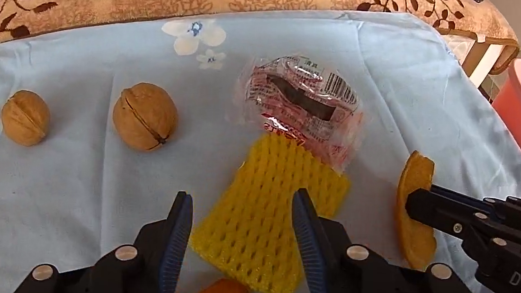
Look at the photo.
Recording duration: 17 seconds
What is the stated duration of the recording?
The stated duration of the recording is 17 seconds.
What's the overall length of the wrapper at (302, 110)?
roughly 7.9 cm
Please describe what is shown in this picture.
The picture shows two walnuts, a yellow mesh-like sheet, a clear and red plastic wrapper and a curved orange piece on a light blue cloth, with black gripper parts visible at the edges.
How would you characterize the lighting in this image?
The scene is adequately lit, and the main objects are clearly visible.
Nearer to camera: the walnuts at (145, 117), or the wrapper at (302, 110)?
the walnuts
